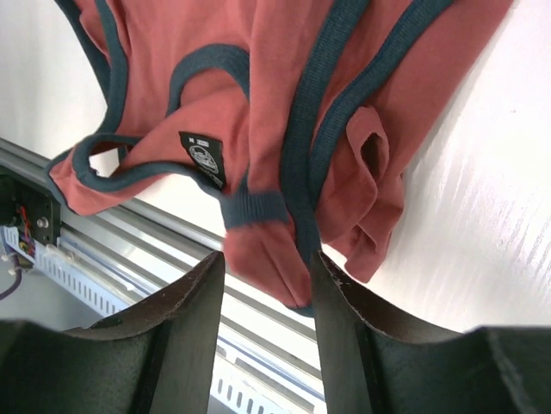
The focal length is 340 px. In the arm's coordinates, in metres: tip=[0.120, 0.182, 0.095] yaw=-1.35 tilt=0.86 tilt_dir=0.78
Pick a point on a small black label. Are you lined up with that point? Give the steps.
Small black label: at (203, 150)
Where the gripper would land if lowered straight down: (292, 243)
Offset right in the picture ≈ -0.094 m
Offset up in the picture ≈ 0.045 m
Picture right, in the arm's axes = (cos(yaw), sin(yaw)) = (cos(-1.35), sin(-1.35)) = (0.219, -0.976)
Picture up, in the arm's axes = (-sin(yaw), cos(yaw)) = (0.976, 0.219)
Move = offset right × picture right + offset up × picture up = -0.094 × (0.219, -0.976) + 0.045 × (0.976, 0.219) = (0.023, 0.102) m
New position = tip + move = (0.120, 0.182) + (0.023, 0.102) = (0.143, 0.284) m
Length of the move = √(0.023² + 0.102²) = 0.105 m
Lined up (within 0.02 m)? 0.105 ≥ 0.02, so no
